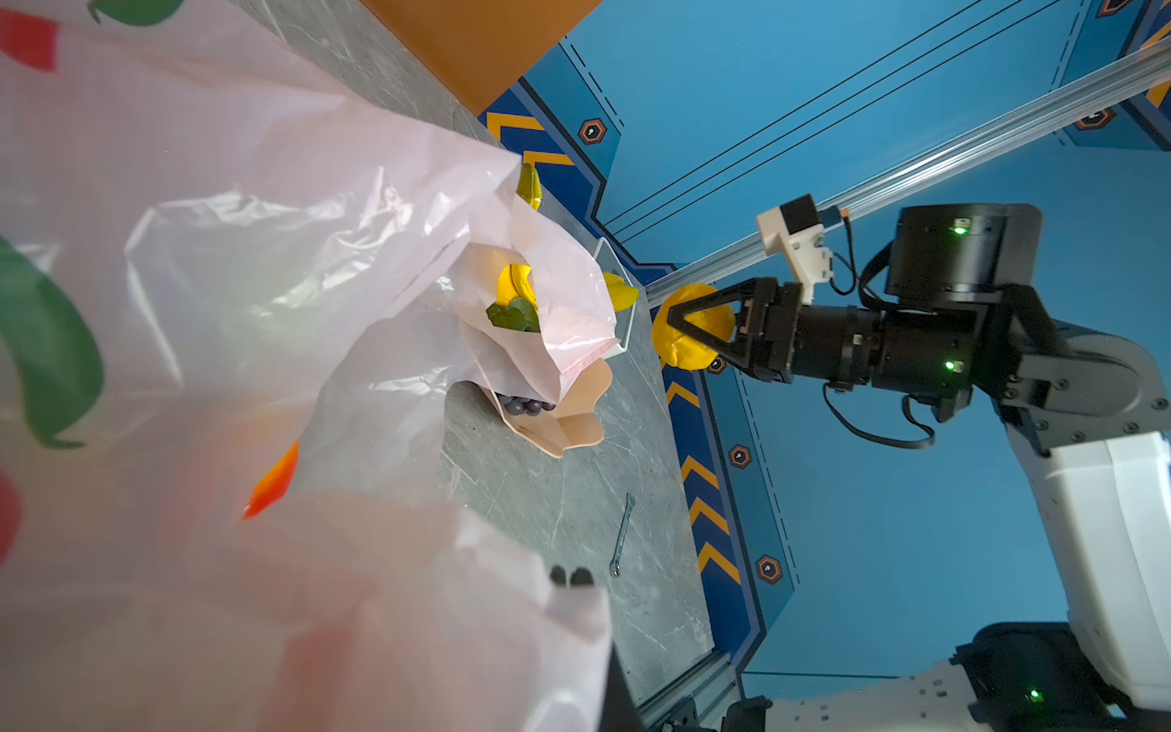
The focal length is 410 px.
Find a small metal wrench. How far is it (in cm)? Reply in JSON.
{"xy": [615, 570], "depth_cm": 52.7}
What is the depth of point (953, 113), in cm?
68.4
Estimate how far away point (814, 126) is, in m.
0.69
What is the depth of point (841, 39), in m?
0.57
